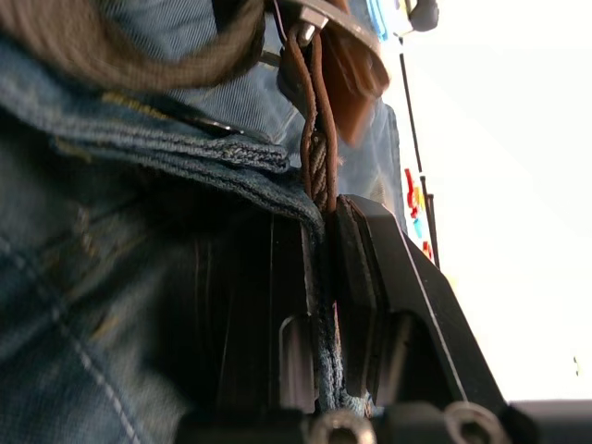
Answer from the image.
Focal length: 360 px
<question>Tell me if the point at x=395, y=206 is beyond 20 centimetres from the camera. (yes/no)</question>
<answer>yes</answer>
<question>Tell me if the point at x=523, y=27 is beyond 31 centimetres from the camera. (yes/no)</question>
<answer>yes</answer>
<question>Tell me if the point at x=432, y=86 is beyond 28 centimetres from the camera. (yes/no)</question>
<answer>yes</answer>
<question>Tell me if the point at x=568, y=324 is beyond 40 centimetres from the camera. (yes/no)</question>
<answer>yes</answer>
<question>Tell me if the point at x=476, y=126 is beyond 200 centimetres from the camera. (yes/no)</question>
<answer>no</answer>
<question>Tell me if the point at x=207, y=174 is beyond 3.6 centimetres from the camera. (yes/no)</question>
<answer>yes</answer>
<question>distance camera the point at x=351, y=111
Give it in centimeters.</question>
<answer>9.0 centimetres</answer>
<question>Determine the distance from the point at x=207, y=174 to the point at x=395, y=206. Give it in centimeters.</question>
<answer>39.4 centimetres</answer>
